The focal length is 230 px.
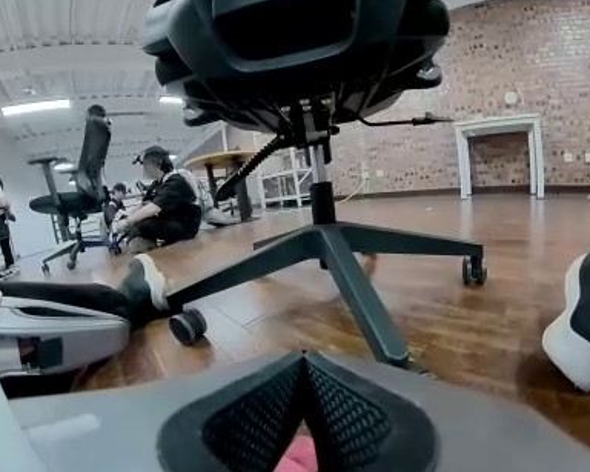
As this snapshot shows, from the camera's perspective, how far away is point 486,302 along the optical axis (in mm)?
359

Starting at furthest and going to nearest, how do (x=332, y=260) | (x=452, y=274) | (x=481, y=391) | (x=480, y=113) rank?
(x=480, y=113)
(x=452, y=274)
(x=332, y=260)
(x=481, y=391)

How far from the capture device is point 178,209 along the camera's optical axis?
68.52 inches

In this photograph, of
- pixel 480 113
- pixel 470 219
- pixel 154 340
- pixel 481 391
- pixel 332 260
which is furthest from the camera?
pixel 480 113

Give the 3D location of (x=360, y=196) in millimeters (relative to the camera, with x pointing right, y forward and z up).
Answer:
(1013, 3500, 626)

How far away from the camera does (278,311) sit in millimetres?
488

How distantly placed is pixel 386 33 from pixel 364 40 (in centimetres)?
2.5

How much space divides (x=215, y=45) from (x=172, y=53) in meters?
0.14

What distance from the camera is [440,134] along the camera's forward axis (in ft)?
8.04

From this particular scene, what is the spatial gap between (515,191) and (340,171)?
2.50 metres

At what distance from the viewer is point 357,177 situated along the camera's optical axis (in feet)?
11.36

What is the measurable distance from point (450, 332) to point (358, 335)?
151 millimetres

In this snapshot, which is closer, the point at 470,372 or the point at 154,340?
the point at 470,372

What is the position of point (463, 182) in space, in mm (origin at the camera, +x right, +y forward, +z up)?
(1733, 2033, 563)

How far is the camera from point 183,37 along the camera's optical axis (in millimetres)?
191

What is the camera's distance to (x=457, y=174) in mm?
2428

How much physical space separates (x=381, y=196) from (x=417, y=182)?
0.56m

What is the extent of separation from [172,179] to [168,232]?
1.356ft

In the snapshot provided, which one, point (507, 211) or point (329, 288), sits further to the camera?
point (507, 211)

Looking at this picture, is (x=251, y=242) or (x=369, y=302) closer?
(x=369, y=302)

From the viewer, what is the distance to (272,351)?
35.7 cm

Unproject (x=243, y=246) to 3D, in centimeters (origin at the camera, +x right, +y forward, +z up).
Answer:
(-28.0, 124.8, -5.8)

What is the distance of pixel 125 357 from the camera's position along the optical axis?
36.5 cm
